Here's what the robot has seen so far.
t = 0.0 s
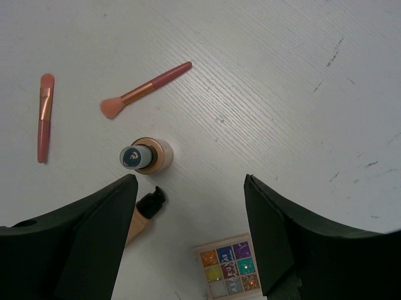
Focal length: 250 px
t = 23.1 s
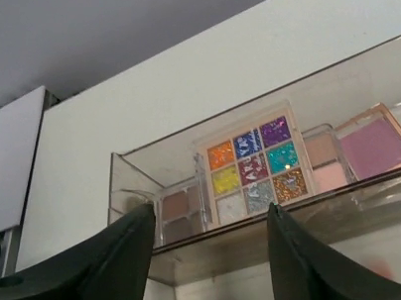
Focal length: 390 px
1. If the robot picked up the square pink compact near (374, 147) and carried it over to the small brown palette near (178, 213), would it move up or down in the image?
down
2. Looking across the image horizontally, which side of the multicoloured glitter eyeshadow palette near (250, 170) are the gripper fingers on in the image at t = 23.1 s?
left
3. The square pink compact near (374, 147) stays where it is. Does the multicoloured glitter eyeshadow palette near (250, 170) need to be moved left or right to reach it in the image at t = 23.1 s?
right
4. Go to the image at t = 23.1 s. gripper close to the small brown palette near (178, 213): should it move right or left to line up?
left
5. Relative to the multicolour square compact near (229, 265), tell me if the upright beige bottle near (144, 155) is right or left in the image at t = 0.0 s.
left
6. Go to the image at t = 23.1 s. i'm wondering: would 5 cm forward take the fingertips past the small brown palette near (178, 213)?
no
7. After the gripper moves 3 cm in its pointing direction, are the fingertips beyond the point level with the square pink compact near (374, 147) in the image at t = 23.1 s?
no
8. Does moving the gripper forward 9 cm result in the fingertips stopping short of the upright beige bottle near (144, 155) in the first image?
no
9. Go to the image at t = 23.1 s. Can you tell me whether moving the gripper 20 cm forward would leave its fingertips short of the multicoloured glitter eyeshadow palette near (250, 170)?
no
